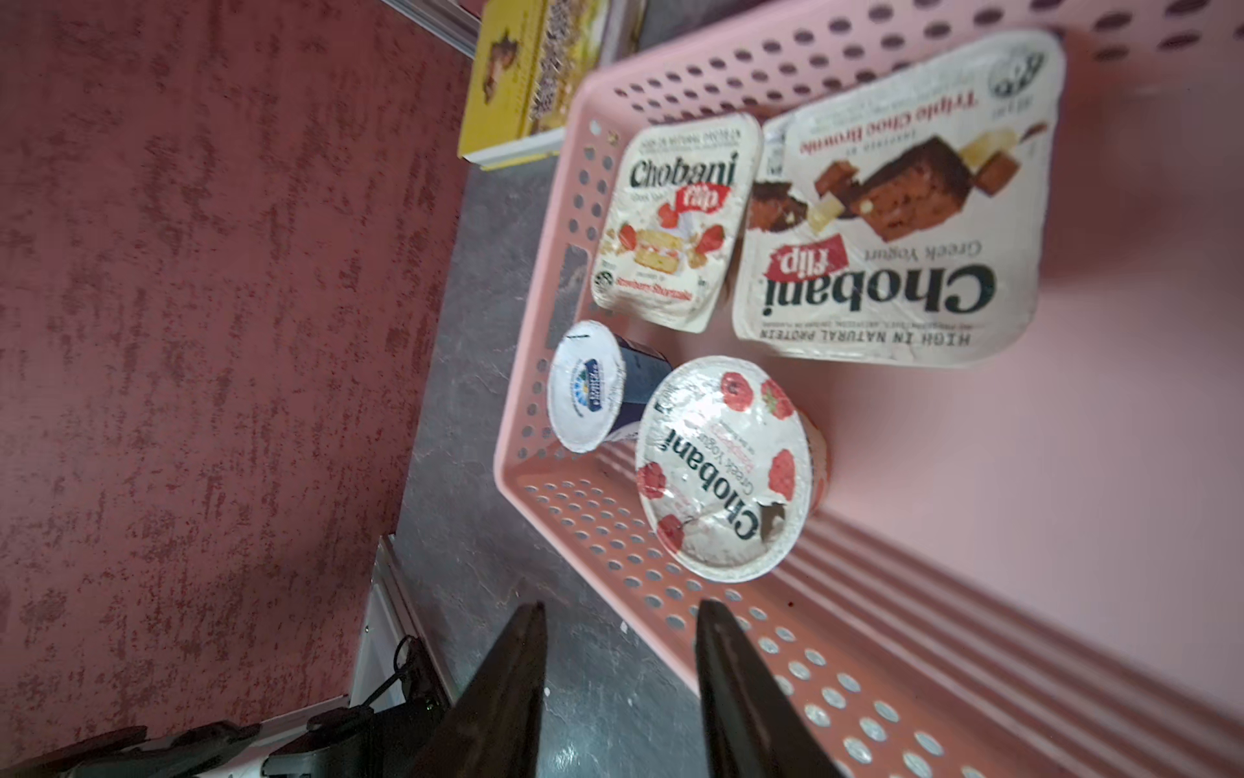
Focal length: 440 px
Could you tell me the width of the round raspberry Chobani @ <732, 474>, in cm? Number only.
9.1

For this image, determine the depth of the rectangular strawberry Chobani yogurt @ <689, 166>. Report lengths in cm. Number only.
25.0

